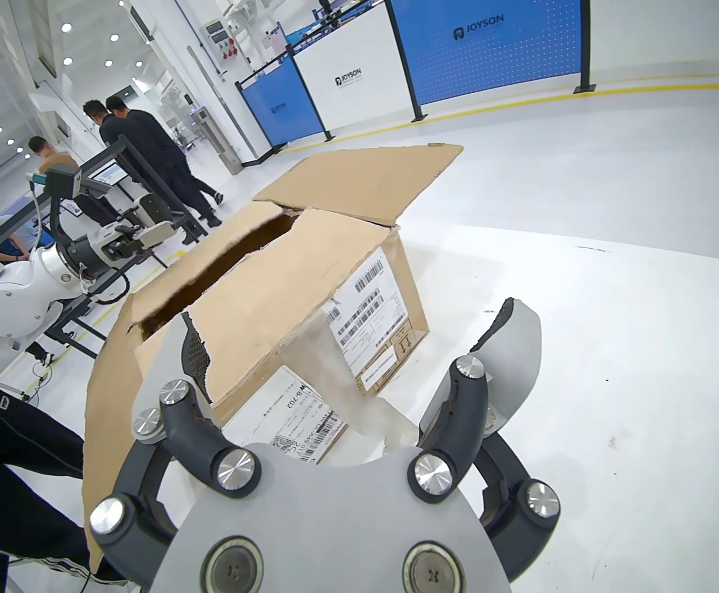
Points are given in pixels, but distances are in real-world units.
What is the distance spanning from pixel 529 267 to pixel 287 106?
4.204 metres

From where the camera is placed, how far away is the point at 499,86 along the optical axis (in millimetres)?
2142

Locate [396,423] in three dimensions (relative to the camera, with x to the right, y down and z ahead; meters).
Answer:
(0.057, 0.140, 0.280)

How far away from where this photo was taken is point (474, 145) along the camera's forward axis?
1894 mm

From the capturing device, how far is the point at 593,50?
161.2 cm

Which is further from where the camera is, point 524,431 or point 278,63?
point 278,63

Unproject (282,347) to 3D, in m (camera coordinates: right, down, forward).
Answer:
(-0.045, 0.044, 0.206)

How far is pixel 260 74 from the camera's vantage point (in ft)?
11.385

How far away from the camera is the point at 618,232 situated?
3.212 feet

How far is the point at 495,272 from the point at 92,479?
0.468 meters

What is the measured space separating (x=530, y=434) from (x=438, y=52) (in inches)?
120.38

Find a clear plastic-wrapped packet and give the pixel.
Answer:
(362, 414)

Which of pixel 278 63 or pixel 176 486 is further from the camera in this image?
pixel 278 63

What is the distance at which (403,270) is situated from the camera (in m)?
0.263

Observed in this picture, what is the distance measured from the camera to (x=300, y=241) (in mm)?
280

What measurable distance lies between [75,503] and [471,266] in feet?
6.478

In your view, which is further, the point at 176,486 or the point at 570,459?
the point at 176,486

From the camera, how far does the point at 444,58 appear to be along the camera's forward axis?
7.303 feet
